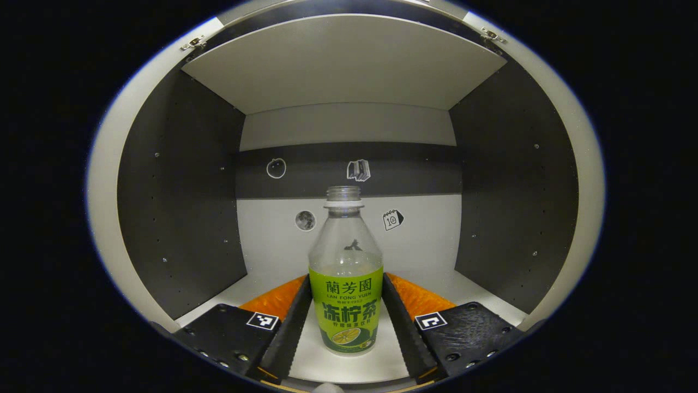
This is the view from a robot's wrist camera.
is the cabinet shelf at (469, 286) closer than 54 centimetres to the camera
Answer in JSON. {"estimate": true}
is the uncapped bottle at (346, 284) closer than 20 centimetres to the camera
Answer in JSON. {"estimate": true}
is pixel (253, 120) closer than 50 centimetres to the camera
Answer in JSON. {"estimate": true}
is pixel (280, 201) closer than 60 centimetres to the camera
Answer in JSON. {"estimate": true}
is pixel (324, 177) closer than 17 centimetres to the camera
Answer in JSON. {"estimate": false}
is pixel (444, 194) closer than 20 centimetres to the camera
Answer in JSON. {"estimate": false}
